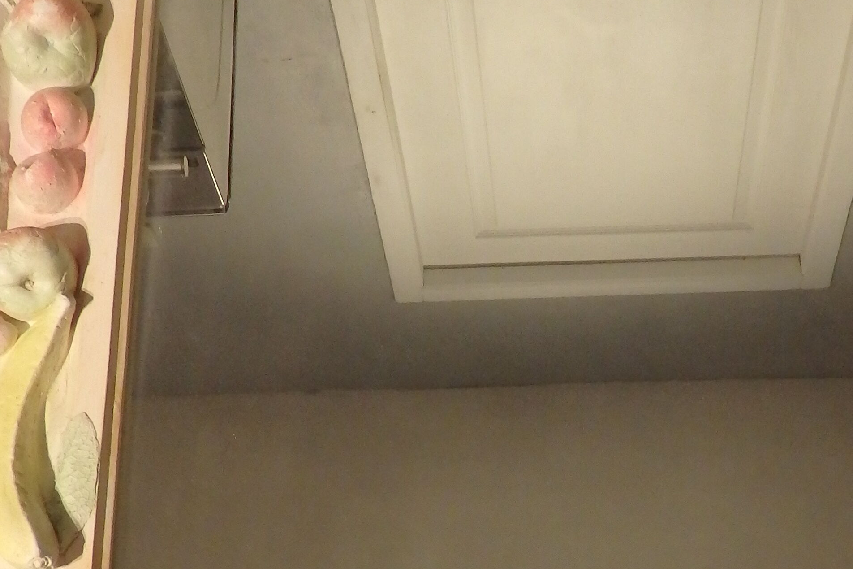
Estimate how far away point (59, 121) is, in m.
1.230
